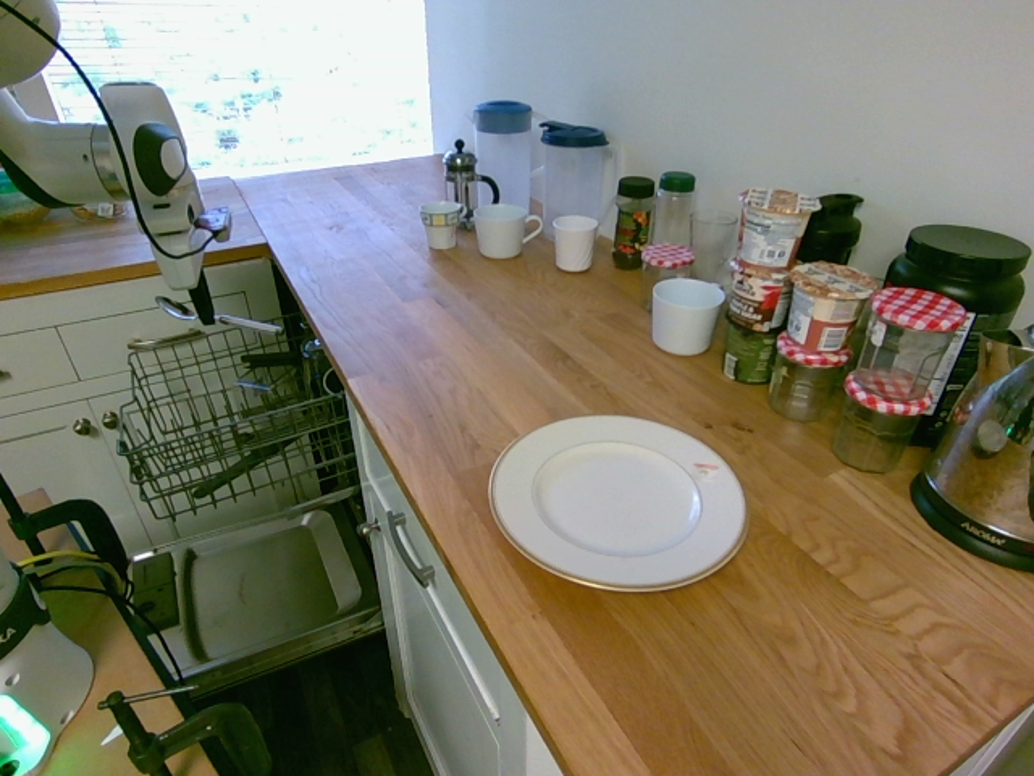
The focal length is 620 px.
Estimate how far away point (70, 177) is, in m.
0.734
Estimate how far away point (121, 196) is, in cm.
76.6
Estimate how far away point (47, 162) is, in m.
0.723
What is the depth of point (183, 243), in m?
0.841
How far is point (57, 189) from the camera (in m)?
0.742
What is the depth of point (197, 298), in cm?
96.0
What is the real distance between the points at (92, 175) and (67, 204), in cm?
7.1
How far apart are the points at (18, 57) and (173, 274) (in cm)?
32.8
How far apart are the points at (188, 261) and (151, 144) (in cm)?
15.9
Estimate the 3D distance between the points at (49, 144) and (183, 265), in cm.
19.4
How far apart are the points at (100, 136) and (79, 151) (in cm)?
2.9
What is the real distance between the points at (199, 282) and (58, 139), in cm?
25.9
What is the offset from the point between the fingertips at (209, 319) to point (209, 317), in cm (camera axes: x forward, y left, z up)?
-1.2, -0.6, 0.1
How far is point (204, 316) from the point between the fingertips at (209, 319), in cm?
1.6
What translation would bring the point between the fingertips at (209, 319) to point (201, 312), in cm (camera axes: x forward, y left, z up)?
-2.1, 0.2, 0.8
